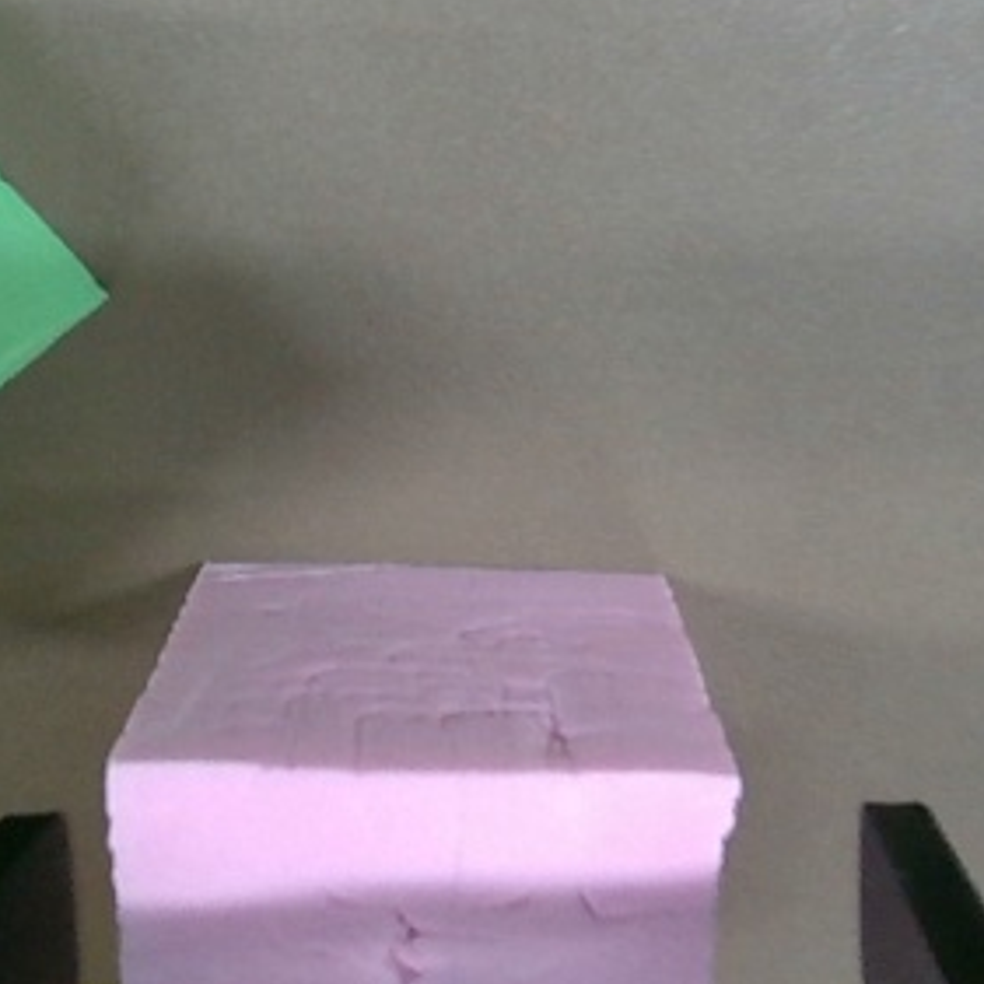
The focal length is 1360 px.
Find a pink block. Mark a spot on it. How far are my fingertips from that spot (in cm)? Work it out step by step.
Where the fingertips would meet: pixel (469, 835), depth ≈ 16.4 cm
Pink block: pixel (421, 807), depth ≈ 12.6 cm
Ahead = object depth − fingertip depth = 12.6 − 16.4 = -3.8 cm
Right of the fingertips ≈ -0.2 cm
Down from the fingertips ≈ -1.6 cm
Straight-line distance = √(ahead² + right² + down²) = √((-3.8)² + (-0.2)² + (-1.6)²) = 4.1 cm
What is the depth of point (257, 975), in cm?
12.6
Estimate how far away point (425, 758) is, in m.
0.128
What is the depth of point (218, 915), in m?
0.126
